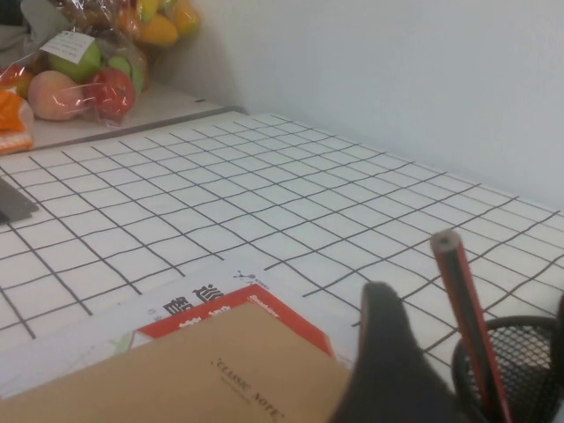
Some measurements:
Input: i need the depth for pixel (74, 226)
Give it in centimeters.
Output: 49.1 centimeters.
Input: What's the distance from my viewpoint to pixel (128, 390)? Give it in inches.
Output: 10.7 inches.
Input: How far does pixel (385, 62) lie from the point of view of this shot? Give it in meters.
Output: 0.721 meters.
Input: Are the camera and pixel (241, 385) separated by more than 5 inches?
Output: Yep.
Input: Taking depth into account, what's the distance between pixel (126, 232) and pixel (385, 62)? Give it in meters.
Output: 0.431 meters.
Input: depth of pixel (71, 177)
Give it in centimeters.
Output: 59.7 centimeters.
